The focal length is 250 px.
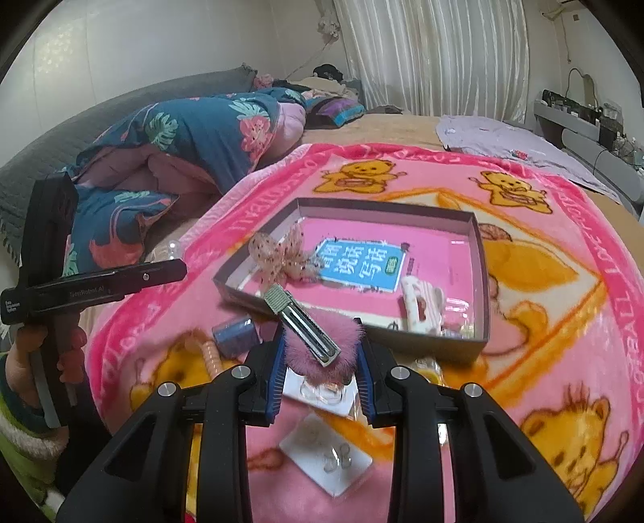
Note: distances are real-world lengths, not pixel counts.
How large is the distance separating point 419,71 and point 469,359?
2760mm

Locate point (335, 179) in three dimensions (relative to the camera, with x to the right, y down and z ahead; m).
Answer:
(0.037, -0.203, 0.565)

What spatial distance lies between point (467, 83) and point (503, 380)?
9.240ft

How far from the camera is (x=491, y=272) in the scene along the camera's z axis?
10.48 inches

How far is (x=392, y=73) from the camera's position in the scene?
76.43 inches

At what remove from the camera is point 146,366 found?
229 mm

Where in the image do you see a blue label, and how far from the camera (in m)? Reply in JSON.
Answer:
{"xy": [360, 263], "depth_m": 0.315}

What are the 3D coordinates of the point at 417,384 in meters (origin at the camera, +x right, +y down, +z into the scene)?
(0.031, 0.038, 0.067)

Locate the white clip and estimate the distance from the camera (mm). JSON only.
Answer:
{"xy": [420, 305], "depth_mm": 217}

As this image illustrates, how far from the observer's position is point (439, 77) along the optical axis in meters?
1.74

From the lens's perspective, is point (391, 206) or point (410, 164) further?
point (410, 164)

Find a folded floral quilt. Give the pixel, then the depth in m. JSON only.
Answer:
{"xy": [193, 132], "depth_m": 0.452}

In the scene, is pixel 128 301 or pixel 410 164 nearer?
pixel 128 301

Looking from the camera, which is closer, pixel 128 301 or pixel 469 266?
pixel 469 266

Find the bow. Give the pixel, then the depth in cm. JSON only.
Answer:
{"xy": [277, 257], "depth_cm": 31.7}

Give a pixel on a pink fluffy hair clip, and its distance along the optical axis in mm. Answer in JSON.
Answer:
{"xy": [318, 338], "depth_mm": 98}

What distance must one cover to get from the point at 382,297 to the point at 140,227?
0.51 m

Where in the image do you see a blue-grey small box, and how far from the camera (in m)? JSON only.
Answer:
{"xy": [235, 334], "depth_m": 0.225}

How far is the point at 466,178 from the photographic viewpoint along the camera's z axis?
48.4 cm

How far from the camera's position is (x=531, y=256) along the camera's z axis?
0.27m

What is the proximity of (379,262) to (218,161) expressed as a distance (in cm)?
45.2

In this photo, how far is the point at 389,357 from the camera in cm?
8.6

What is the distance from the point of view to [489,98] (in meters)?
1.68
